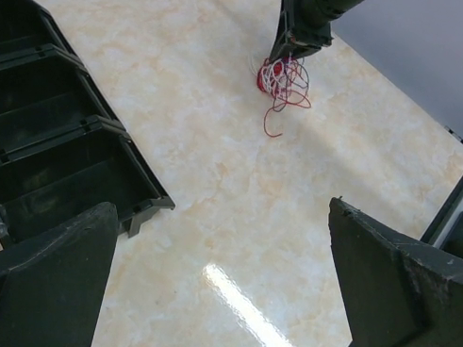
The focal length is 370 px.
Tell me the sideways offset of the black organizer tray at x=3, y=107 relative to the end effector. I need it in cm.
Answer:
27.9 centimetres left
With 20 centimetres more along my pointing direction, would I still be short of the black organizer tray at x=3, y=107? (Y/N)
Answer:
Y
